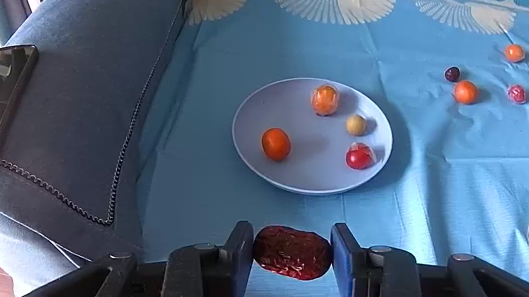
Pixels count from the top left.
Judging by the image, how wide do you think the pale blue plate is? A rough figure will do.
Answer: approximately 190 mm
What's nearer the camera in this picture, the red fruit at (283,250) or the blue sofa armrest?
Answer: the red fruit
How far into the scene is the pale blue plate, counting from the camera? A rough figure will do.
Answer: approximately 432 mm
